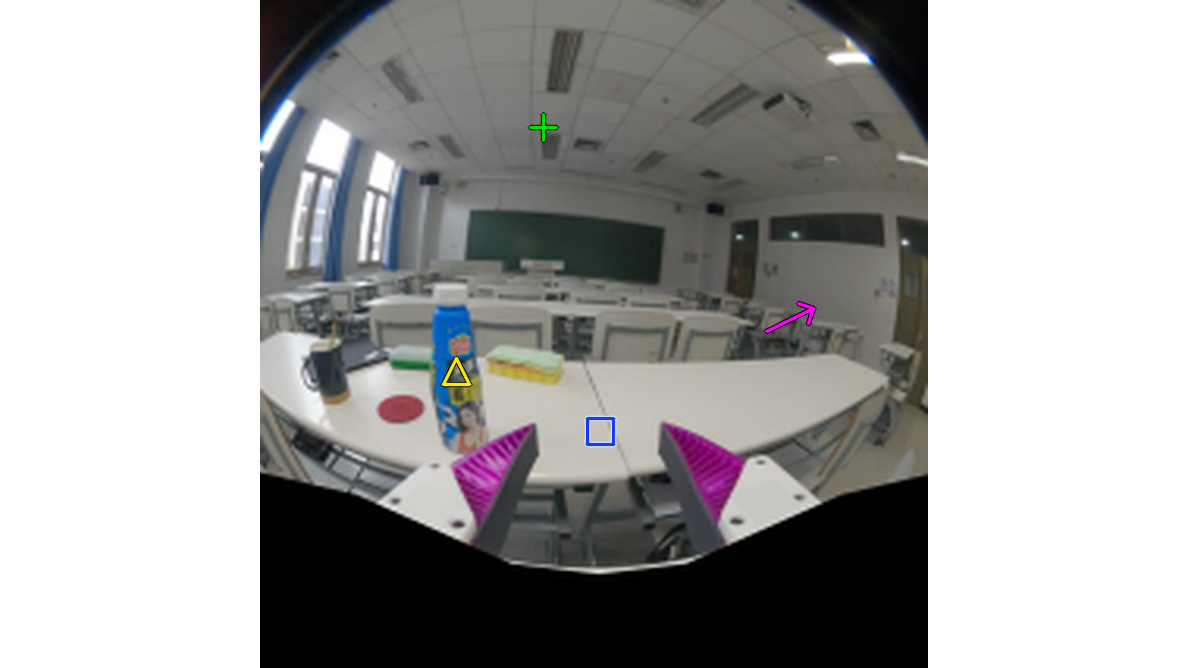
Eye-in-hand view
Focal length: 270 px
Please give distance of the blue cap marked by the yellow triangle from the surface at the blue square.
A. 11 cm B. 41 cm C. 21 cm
C

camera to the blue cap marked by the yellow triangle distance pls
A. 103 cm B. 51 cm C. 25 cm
C

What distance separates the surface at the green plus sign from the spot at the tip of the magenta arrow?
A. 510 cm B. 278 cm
A

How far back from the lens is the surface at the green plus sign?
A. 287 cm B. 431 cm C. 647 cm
A

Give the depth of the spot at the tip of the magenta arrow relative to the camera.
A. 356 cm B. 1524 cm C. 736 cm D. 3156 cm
A

